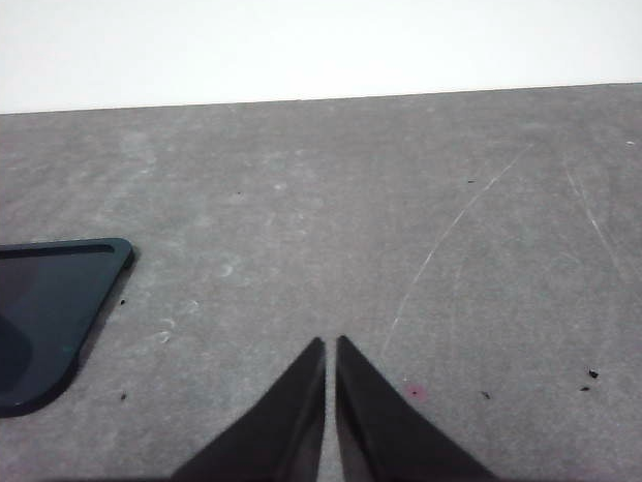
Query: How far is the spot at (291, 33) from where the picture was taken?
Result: 633 mm from the camera.
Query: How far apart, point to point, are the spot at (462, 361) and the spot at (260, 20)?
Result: 537 mm or so.
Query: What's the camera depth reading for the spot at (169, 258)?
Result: 364 mm, roughly.
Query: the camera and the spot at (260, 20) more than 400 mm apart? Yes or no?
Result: Yes.
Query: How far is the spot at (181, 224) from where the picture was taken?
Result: 405 mm or so.
